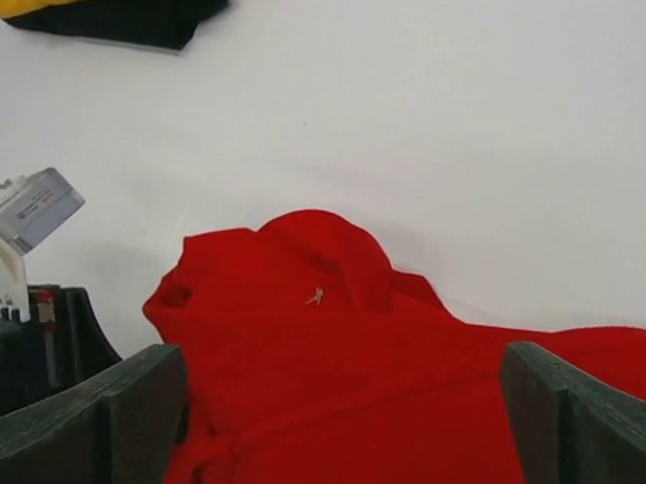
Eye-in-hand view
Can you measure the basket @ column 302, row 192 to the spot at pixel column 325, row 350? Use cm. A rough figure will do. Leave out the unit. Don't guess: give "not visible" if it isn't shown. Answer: not visible
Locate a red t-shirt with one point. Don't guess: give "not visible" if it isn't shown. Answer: column 375, row 394
